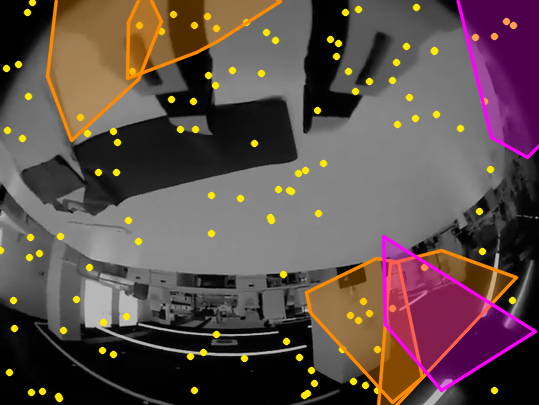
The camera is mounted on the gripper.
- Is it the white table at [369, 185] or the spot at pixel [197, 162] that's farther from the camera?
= white table at [369, 185]
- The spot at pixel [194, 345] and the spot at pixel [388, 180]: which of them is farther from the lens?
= spot at pixel [194, 345]
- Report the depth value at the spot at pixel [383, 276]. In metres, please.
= 2.299
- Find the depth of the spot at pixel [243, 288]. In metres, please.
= 2.102
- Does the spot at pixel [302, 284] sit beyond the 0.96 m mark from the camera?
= Yes
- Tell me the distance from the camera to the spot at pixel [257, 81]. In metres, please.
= 0.130
